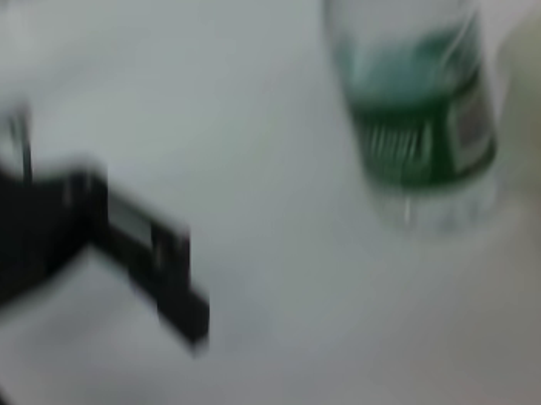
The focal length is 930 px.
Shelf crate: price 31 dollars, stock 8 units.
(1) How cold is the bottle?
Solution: Can't tell from the photo.
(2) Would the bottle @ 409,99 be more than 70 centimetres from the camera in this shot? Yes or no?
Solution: No
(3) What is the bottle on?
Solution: The bottle is on a pale, whitish surface.
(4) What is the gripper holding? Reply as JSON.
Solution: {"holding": null}
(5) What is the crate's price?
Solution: 31 dollars
